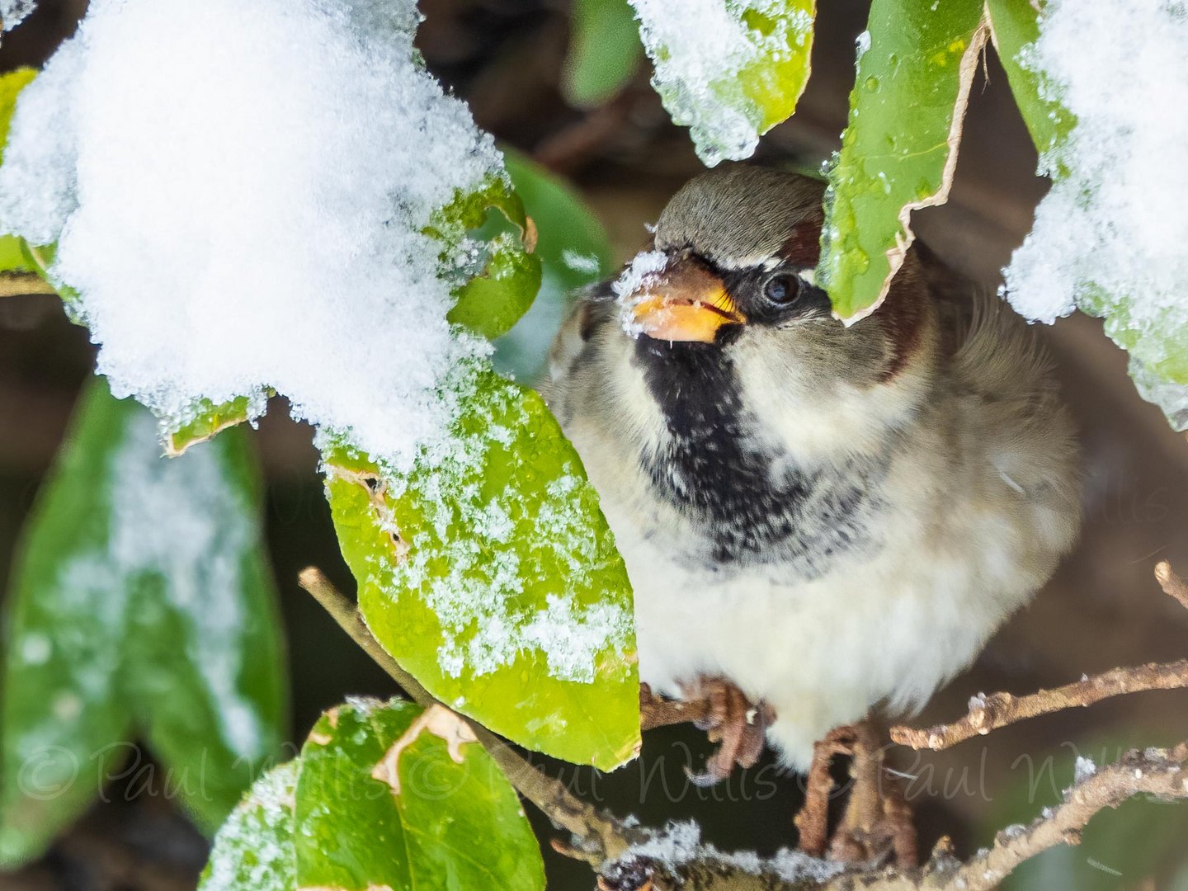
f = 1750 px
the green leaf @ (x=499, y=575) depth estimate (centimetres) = 20
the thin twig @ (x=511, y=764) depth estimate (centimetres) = 22
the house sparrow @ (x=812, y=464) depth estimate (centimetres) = 25
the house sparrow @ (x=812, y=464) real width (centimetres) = 7
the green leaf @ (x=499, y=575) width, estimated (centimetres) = 3
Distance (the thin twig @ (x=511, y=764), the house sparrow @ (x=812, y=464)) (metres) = 0.06
